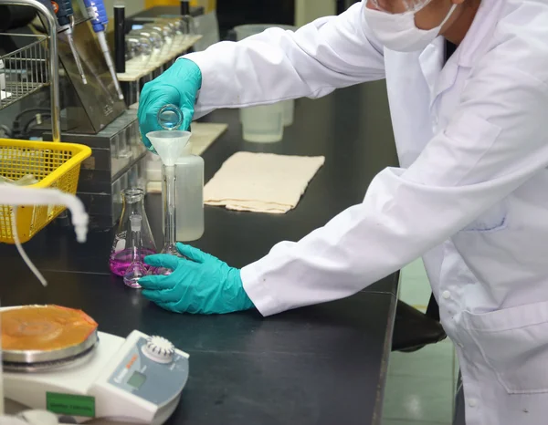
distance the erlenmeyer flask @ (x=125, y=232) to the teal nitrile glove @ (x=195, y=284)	0.19 metres
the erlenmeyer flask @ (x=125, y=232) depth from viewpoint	1.90 metres
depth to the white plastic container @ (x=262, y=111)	2.61 metres
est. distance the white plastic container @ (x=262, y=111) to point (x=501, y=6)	0.94 metres
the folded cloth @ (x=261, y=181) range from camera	2.35 metres
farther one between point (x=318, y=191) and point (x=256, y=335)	point (x=318, y=191)
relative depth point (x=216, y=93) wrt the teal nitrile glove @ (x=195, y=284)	0.43 metres
